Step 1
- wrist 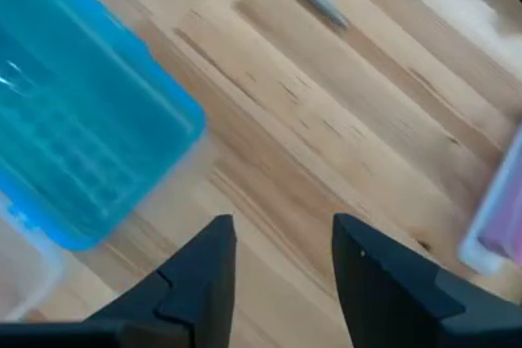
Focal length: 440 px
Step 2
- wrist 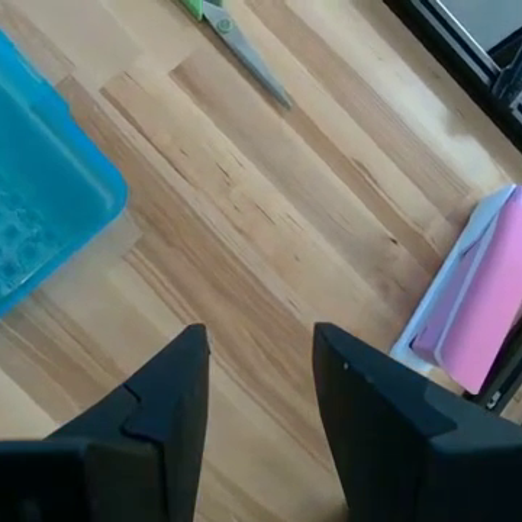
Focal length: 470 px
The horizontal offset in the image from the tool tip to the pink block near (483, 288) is 0.163 m to the right.
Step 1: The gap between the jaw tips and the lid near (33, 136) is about 0.280 m.
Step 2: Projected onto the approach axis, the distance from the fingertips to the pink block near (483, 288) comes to 0.194 m.
